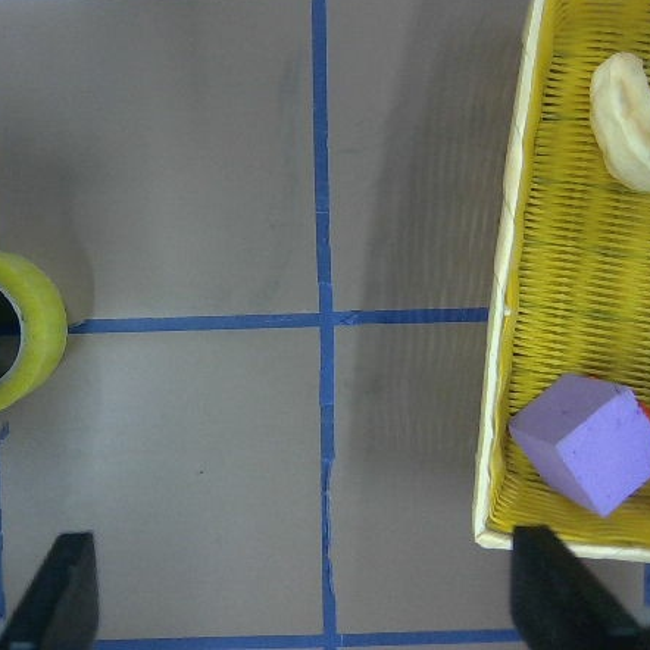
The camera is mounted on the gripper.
Prompt: alignment move for the wicker basket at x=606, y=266?
Response: The move is 24.1 centimetres to the right and 4.9 centimetres up.

Prompt: Does the TCP fall short of the wicker basket after 60 centimetres along its heading? Answer yes or no.
Response: No

